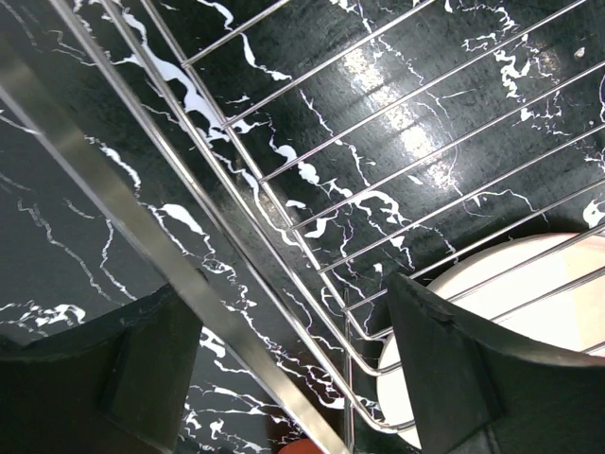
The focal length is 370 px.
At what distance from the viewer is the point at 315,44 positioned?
0.18 meters

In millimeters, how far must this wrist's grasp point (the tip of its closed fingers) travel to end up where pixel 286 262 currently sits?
73

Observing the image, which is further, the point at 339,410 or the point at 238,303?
the point at 339,410

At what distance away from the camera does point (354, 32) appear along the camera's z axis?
0.574ft

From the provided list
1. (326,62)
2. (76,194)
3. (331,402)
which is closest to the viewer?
(326,62)

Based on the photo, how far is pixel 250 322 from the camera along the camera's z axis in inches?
9.59

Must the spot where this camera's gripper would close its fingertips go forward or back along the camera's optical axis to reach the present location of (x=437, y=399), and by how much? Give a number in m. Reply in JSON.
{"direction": "back", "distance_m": 0.051}

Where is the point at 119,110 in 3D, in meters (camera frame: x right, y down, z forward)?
(-0.091, -0.060, 0.181)

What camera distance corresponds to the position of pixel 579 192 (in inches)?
8.36

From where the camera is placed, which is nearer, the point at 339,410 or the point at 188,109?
the point at 188,109

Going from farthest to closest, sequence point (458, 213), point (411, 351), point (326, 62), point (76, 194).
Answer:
point (458, 213) > point (76, 194) > point (326, 62) > point (411, 351)

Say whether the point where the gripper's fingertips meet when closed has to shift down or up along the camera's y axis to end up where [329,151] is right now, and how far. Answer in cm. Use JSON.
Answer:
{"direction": "up", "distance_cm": 6.2}

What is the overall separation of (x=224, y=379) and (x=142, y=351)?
0.637 feet

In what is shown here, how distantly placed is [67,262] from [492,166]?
25.3 cm

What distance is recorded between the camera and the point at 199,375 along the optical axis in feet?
0.86

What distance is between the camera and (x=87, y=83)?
17.5cm

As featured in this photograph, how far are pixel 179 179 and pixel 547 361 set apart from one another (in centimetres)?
18.3

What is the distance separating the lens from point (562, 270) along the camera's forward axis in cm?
23.6

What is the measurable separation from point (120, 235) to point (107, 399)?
0.16 metres

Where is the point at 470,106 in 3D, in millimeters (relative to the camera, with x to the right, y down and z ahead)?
(88, -66, 194)

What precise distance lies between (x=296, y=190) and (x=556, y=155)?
0.15 metres

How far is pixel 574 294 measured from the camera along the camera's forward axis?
246 mm

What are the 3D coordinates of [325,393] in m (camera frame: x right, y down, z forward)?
(0.016, 0.124, 0.278)

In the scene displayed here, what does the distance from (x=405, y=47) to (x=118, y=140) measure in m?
0.15

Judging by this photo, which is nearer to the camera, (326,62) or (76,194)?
(326,62)

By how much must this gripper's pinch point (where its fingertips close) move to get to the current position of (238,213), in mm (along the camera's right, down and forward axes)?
(-35, -29, 61)

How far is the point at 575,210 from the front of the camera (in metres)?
0.23
